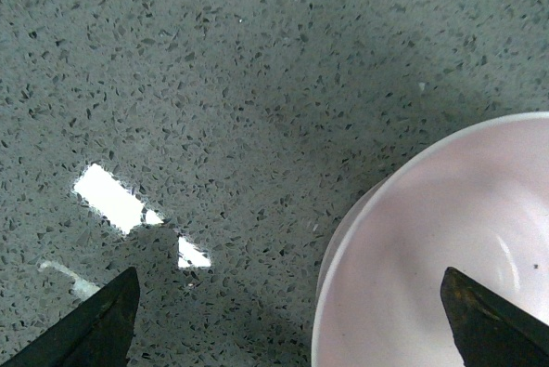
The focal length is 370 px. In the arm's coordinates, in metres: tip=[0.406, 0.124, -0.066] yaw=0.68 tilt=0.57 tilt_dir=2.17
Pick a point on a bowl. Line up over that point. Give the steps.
Bowl: at (466, 207)
Going straight down, the gripper lands at: (269, 260)
Gap right in the image ≈ 0.070 m
Gap up in the image ≈ 0.020 m
Image right, in the arm's axes = (cos(yaw), sin(yaw)) = (cos(0.68), sin(0.68)) = (0.778, 0.629)
Image up, in the arm's axes = (-sin(yaw), cos(yaw)) = (-0.629, 0.778)
Move = gap right × image right + gap up × image up = 0.070 × (0.778, 0.629) + 0.020 × (-0.629, 0.778) = (0.042, 0.060) m
Target = tip + move = (0.406, 0.124) + (0.042, 0.060) = (0.448, 0.184) m
Length of the move = √(0.042² + 0.060²) = 0.073 m
Lined up to begin with (within 0.02 m)? 0.073 ≥ 0.02, so no
